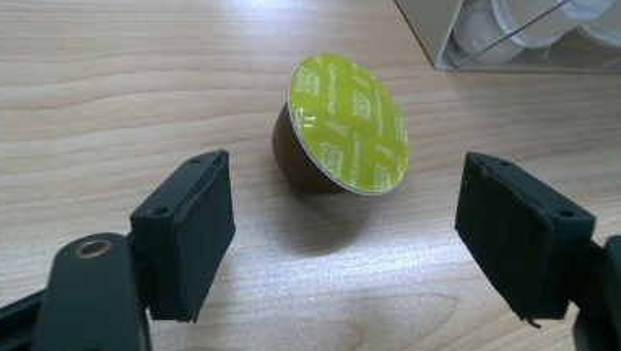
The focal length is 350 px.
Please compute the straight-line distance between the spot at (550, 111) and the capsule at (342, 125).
roughly 163 millimetres
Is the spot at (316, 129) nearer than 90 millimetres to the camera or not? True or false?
false
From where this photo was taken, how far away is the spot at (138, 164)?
I'd estimate 138 millimetres.
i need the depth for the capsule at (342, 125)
I'd say 116 millimetres.
